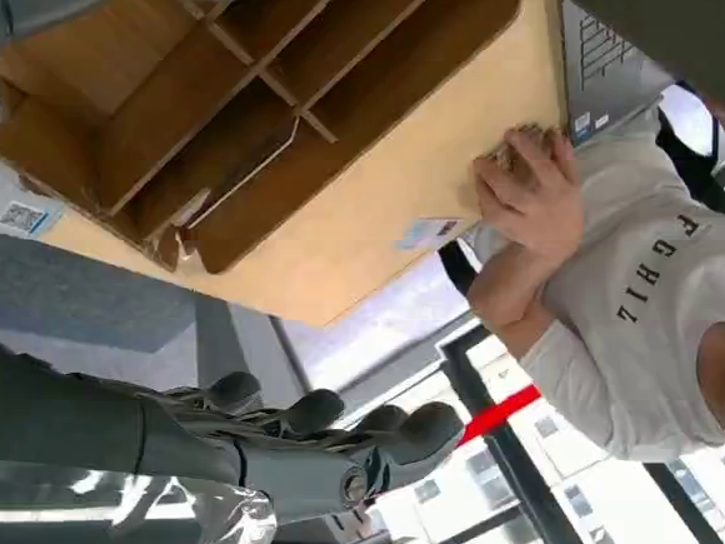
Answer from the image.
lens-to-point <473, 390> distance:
3.5 metres
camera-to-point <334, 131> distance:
0.3 metres
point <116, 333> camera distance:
1.8 metres
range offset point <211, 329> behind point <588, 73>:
0.9 metres
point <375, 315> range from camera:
2.9 metres
